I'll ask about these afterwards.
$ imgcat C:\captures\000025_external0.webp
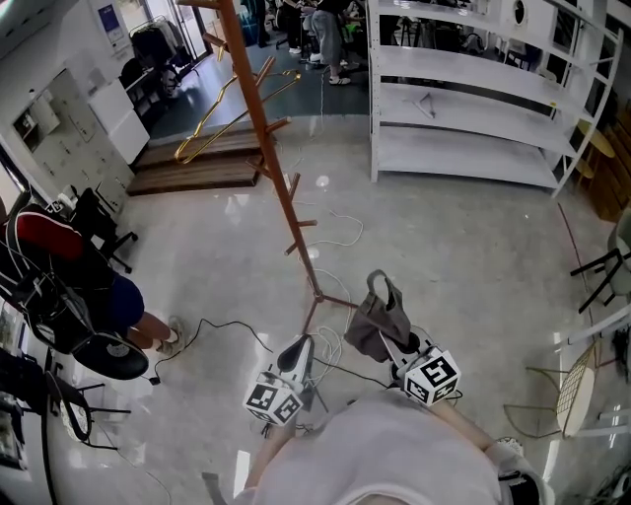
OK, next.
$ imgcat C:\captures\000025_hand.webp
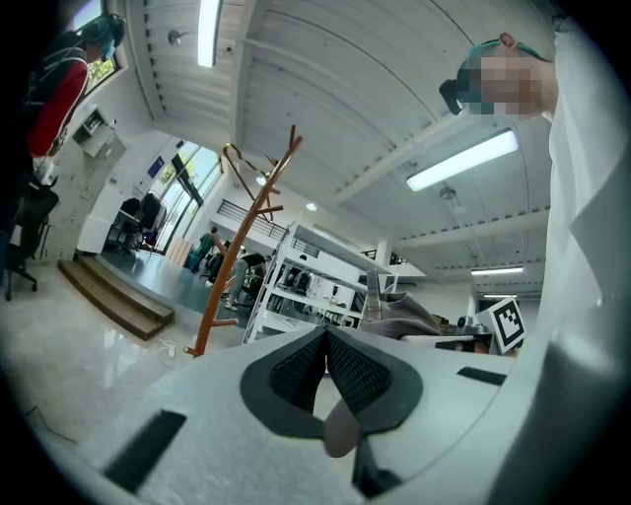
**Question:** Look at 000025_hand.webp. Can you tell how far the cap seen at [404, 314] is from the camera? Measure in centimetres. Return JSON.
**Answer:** {"value_cm": 21}

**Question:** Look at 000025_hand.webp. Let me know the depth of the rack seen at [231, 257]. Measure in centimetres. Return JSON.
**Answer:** {"value_cm": 42}

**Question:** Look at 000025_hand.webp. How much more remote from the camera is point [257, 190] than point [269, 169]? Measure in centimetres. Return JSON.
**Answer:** {"value_cm": 437}

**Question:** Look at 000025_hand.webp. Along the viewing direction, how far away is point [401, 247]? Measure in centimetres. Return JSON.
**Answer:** {"value_cm": 355}

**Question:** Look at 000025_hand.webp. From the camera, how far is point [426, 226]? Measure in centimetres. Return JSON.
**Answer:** {"value_cm": 269}

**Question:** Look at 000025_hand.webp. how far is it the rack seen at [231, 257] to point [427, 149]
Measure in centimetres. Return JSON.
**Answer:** {"value_cm": 214}

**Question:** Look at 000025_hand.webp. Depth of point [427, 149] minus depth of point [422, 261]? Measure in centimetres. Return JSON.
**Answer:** {"value_cm": -305}

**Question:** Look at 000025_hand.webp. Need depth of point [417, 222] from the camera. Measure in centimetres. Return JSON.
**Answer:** {"value_cm": 269}

